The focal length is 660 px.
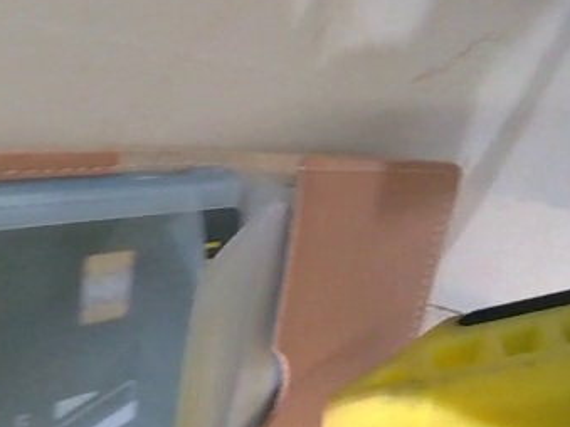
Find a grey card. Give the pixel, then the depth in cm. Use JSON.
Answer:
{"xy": [56, 374], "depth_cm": 9.4}

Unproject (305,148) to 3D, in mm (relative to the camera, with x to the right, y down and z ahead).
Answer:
(4, -13, 143)

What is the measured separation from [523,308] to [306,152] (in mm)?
55

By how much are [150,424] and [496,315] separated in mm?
75

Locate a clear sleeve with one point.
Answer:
(221,374)

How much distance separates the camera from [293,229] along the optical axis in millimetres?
137

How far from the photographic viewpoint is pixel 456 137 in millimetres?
193

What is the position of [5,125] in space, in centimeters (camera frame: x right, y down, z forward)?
(-3.9, -1.2, 9.0)

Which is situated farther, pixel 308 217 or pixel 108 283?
pixel 308 217

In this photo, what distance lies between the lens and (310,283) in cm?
14.6

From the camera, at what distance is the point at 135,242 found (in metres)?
0.099

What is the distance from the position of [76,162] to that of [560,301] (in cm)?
10.1

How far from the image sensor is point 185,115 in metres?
0.115

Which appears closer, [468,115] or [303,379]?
[303,379]

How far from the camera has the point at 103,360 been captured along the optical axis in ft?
0.329

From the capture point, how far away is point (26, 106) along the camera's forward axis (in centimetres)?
9.1

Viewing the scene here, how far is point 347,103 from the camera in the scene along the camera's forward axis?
150 mm

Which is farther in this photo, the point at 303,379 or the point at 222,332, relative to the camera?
the point at 303,379
